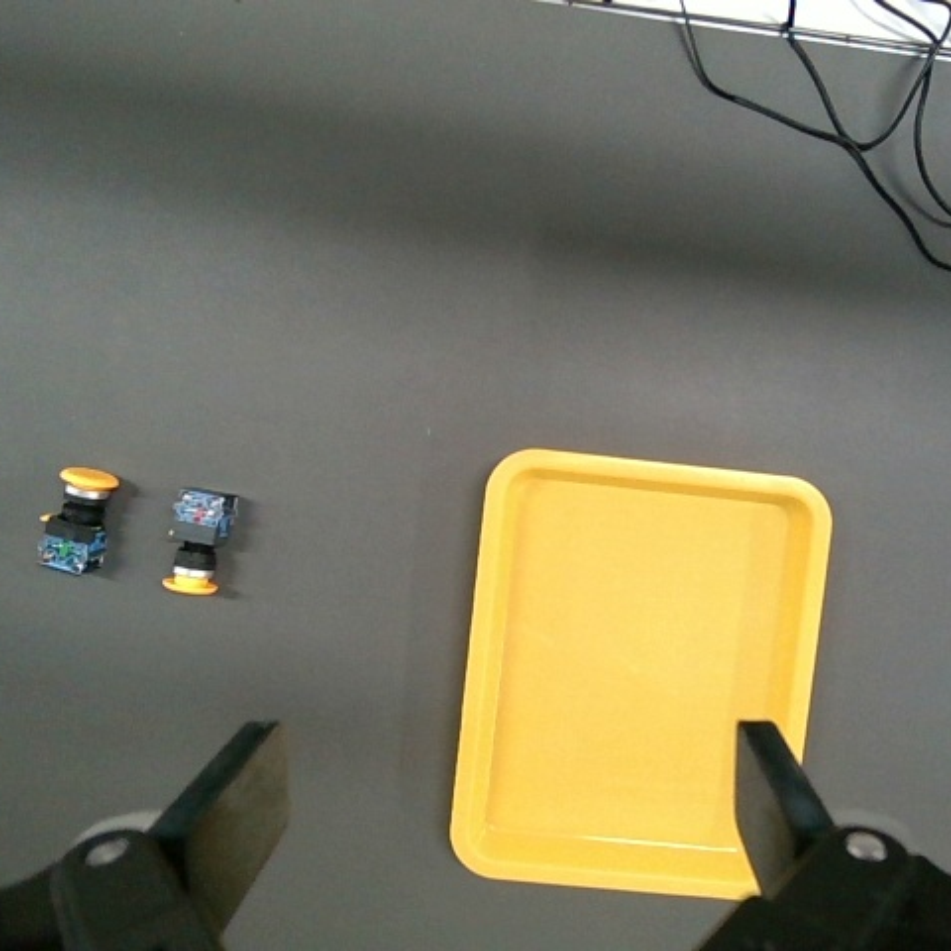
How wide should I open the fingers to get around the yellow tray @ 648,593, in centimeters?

26.7

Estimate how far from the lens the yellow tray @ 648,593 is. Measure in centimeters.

61.2

